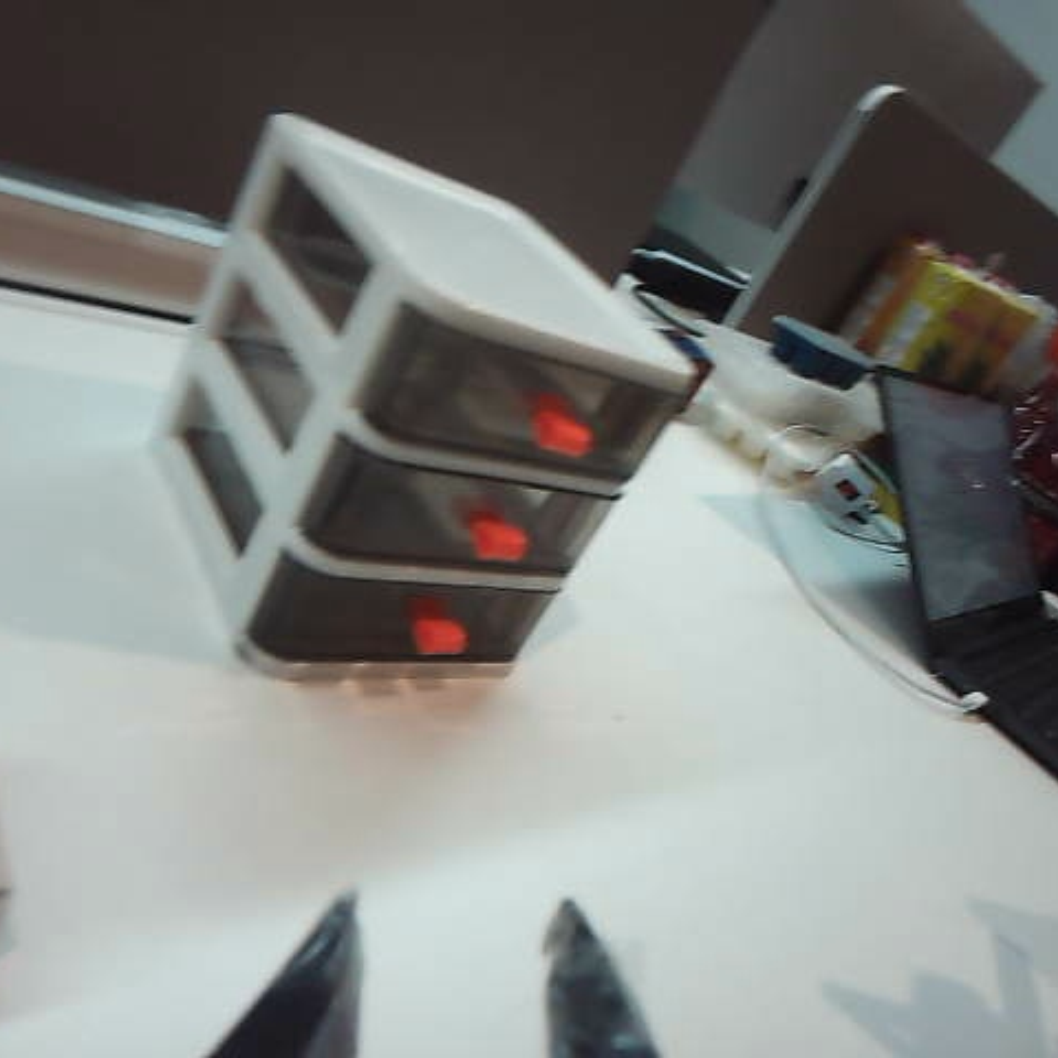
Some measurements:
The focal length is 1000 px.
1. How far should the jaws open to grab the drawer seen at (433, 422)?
roughly 4.0 centimetres
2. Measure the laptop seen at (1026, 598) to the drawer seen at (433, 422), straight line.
Straight line: 70.2 centimetres.
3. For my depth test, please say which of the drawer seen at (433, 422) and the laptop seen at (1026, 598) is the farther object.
My answer is the laptop.
